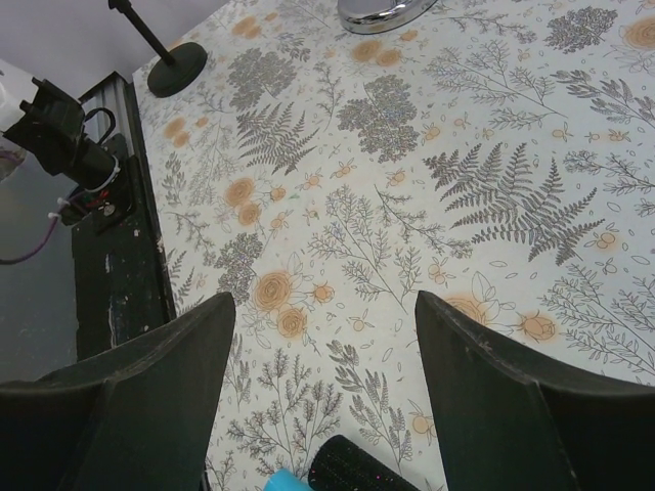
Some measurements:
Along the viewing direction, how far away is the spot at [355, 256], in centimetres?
36.6

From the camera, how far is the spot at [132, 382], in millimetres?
73

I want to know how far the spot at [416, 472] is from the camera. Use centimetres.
26.8

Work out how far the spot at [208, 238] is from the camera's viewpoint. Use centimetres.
45.8

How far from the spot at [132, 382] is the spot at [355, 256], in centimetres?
30.0

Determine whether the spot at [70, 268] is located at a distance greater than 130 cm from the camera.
Nope.

